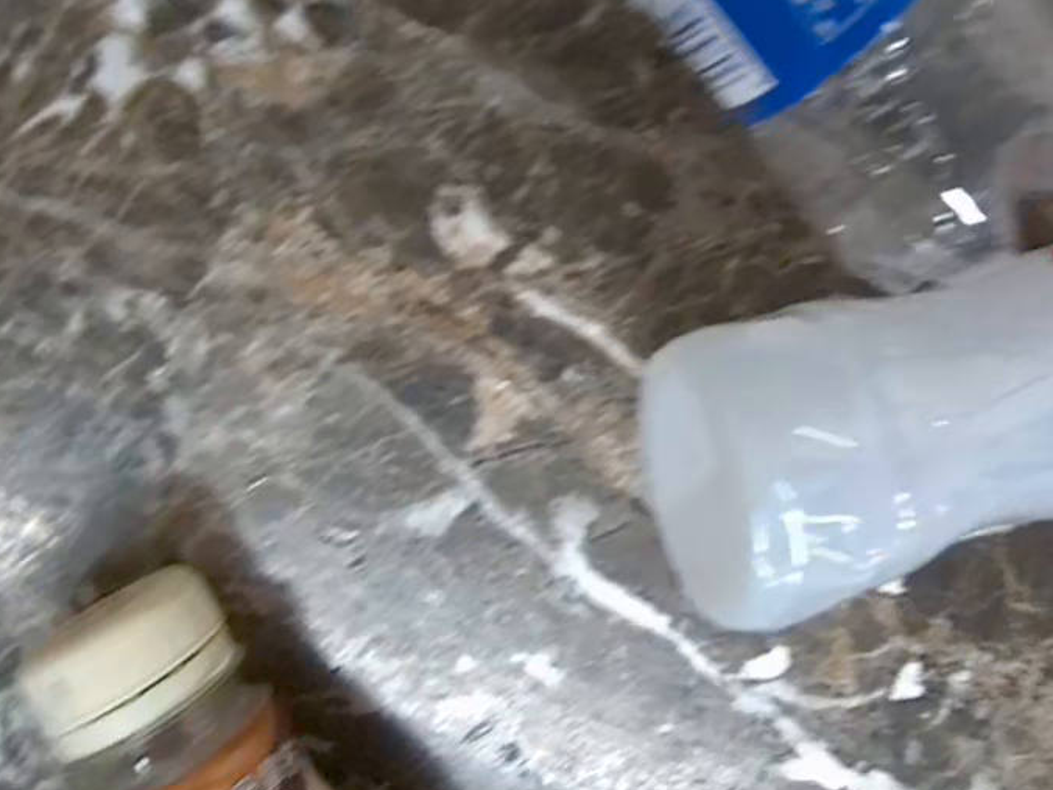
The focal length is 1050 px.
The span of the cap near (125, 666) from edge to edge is 2.2 centimetres.
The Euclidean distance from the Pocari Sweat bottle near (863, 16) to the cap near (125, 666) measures 15.9 centimetres.
